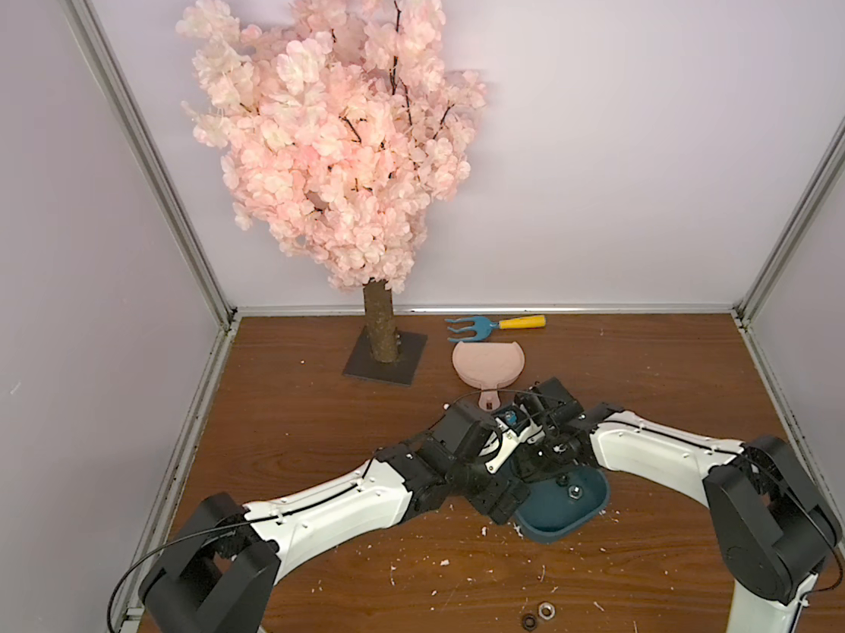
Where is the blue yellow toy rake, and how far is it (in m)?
(477, 329), 1.193 m
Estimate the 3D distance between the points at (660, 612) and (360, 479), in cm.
54.4
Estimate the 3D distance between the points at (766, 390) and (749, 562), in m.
0.725
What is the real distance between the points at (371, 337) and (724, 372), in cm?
72.2
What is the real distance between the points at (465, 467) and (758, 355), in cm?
83.4
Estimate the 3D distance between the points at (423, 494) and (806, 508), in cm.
37.8
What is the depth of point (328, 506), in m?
0.528
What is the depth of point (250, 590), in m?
0.435
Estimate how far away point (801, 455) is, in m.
1.047
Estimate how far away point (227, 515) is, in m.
0.469
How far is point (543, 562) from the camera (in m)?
0.878
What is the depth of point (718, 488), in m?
0.494
